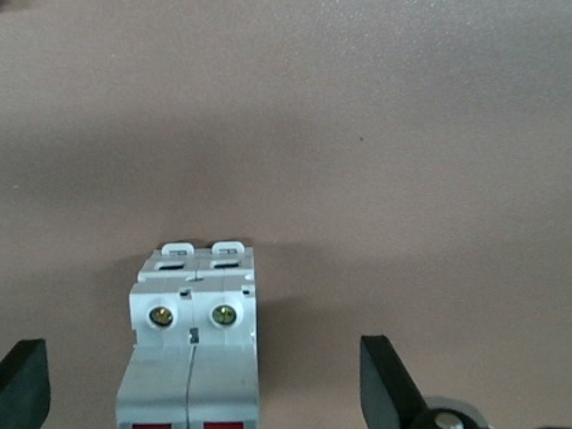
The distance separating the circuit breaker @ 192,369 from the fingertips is 23 mm.
